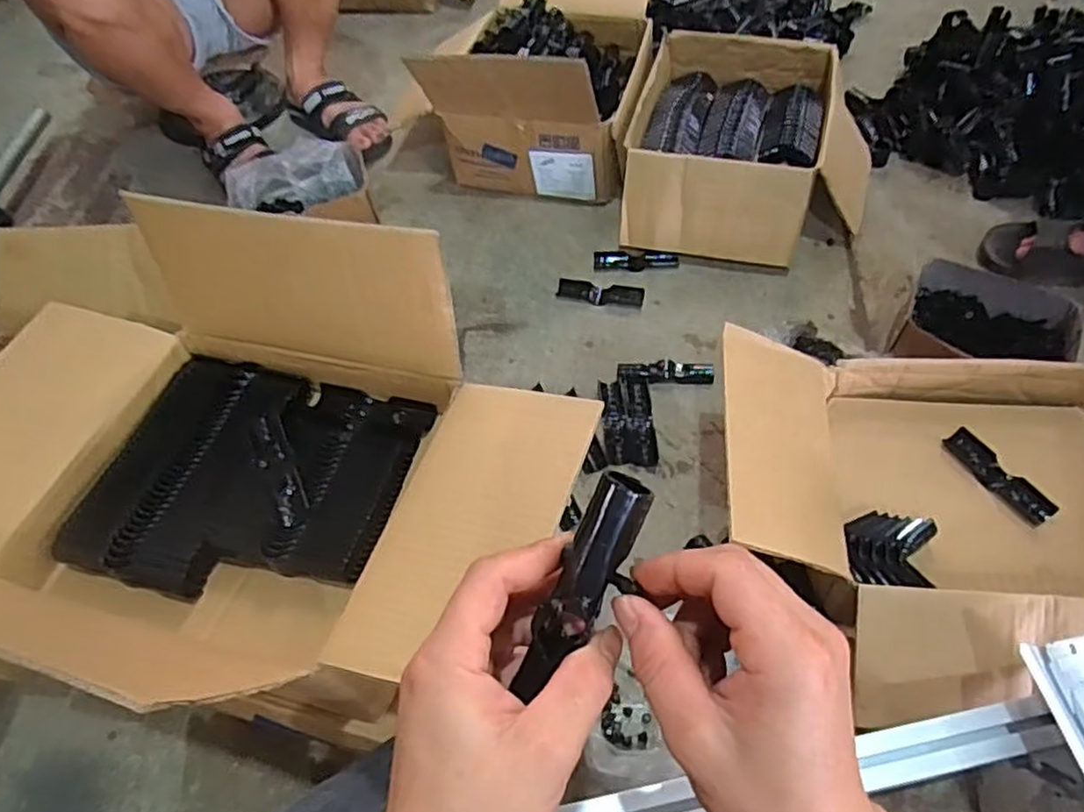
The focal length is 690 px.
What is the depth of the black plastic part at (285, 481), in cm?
61.3
